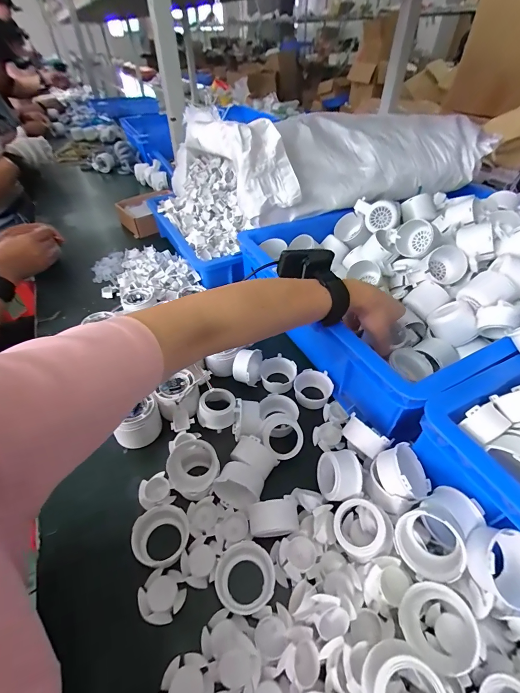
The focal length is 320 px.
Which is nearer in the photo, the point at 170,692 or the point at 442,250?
the point at 170,692

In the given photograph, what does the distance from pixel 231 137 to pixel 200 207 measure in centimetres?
20.7

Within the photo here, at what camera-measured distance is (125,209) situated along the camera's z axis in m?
0.825

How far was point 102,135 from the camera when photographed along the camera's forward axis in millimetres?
1465

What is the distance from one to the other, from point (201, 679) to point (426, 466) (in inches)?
10.90

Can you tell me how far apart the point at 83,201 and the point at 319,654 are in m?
1.428

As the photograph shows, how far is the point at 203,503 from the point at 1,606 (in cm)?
19.4

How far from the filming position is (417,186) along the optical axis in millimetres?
636

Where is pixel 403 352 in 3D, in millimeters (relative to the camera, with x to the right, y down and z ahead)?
(203, 9, 450)

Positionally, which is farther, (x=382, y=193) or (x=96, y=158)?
(x=96, y=158)

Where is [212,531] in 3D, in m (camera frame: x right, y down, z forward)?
(-0.049, 0.192, 0.331)

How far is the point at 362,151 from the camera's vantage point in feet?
2.098

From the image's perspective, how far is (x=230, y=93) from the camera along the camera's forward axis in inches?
88.57

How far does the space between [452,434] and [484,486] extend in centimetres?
4.6

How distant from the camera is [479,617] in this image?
0.865 ft

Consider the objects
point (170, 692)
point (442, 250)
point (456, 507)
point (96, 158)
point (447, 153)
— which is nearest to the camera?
point (170, 692)

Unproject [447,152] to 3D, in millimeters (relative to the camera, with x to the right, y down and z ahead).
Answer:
(374, -387, 636)

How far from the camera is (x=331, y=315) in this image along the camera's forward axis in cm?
36.8

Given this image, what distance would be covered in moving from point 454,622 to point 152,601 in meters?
0.258

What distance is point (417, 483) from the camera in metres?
0.334

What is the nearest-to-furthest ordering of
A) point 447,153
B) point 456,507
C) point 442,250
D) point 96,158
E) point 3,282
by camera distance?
point 456,507, point 442,250, point 3,282, point 447,153, point 96,158

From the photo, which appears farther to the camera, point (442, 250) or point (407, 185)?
point (407, 185)

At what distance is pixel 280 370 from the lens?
48.9 cm
